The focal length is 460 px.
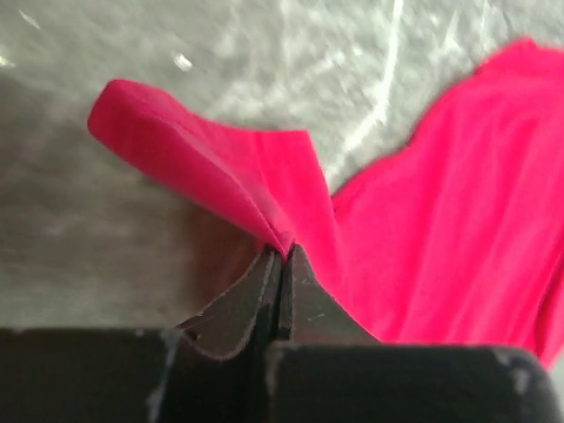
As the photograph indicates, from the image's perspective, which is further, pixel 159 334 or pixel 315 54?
pixel 315 54

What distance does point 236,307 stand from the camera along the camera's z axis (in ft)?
0.302

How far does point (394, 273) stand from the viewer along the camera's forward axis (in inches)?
13.38

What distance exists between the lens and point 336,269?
29.9 cm

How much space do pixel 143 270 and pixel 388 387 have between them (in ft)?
0.769

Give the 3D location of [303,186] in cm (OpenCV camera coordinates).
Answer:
(1.3, -1.5, 27.6)

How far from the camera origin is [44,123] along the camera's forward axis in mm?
211

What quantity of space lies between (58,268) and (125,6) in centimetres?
13.0

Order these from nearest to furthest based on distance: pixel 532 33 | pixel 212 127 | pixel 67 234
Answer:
pixel 67 234
pixel 212 127
pixel 532 33

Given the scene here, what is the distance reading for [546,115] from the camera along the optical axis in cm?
41.0

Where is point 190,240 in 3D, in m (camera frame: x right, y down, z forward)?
(-0.051, 0.016, 0.262)

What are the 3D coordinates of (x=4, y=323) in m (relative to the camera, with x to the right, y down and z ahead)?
(-0.129, 0.052, 0.220)

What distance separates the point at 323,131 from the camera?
0.968 feet

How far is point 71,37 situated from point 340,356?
0.220 meters

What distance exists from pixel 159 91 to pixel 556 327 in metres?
0.472

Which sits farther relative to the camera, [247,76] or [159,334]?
[247,76]

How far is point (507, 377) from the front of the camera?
31 millimetres

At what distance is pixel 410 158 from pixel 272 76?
12.7cm

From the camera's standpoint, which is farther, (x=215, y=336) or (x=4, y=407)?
(x=215, y=336)

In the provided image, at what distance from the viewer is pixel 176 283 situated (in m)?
0.262

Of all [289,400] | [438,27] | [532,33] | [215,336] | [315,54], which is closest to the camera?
[289,400]

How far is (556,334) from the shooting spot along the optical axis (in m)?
0.483

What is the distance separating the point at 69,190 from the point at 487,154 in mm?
319
